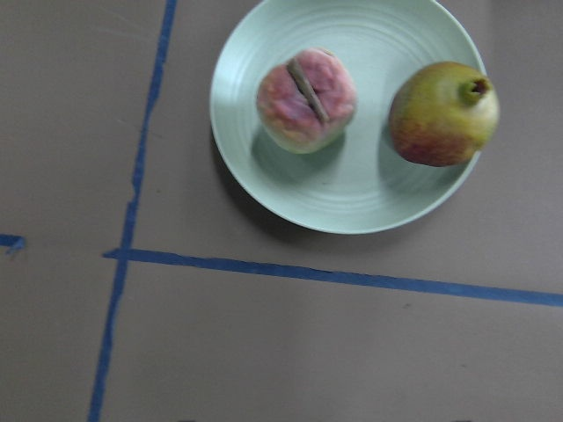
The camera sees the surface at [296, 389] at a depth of 33.4 centimeters.
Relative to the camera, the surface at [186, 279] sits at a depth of 34.9 centimeters.
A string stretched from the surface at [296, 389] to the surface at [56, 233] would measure 24.6 centimeters.
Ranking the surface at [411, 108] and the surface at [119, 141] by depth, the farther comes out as the surface at [119, 141].
